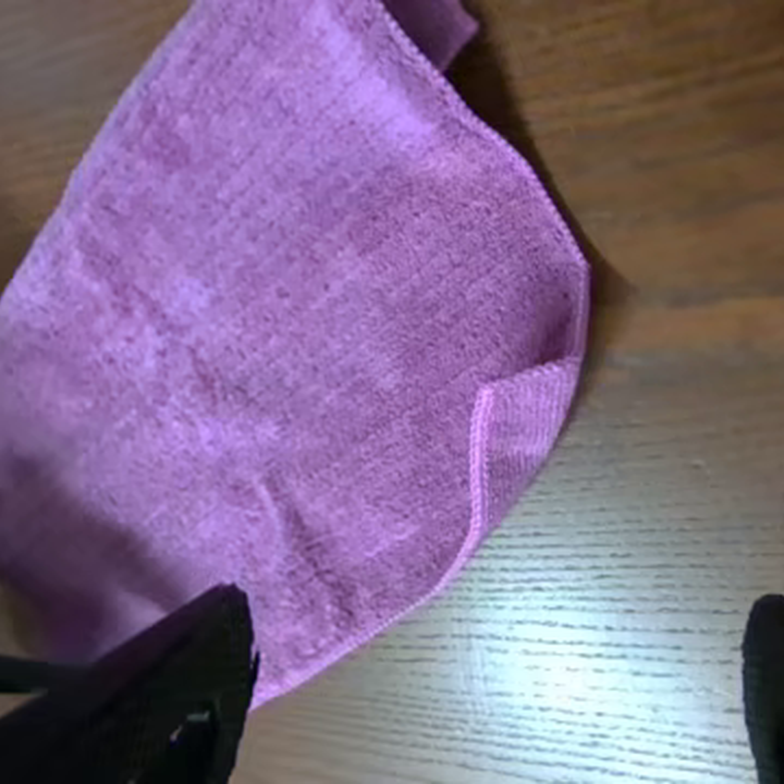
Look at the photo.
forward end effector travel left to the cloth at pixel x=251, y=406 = 0.17 m
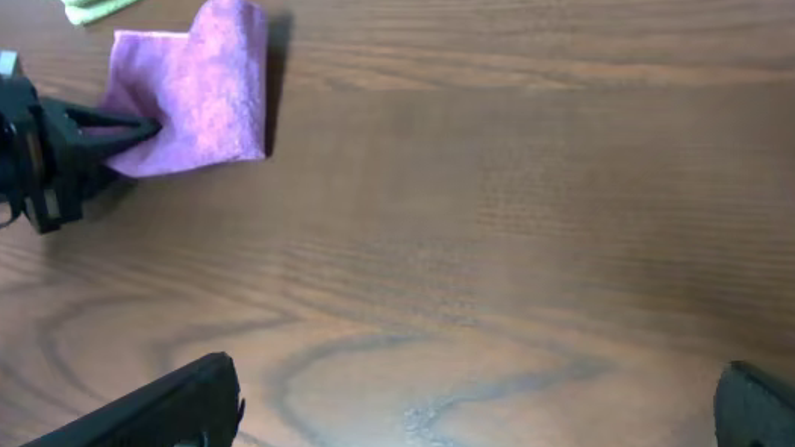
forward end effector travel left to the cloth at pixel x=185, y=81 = 0.33 m
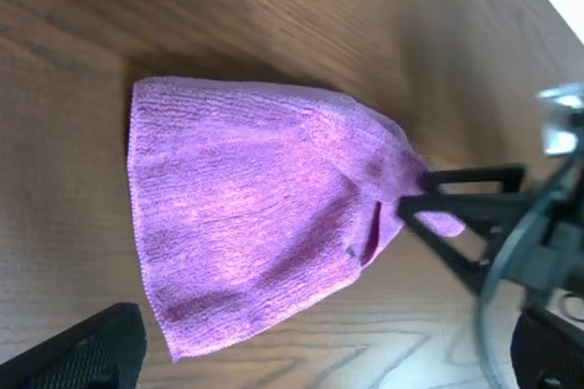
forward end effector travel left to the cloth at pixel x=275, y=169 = 0.20 m
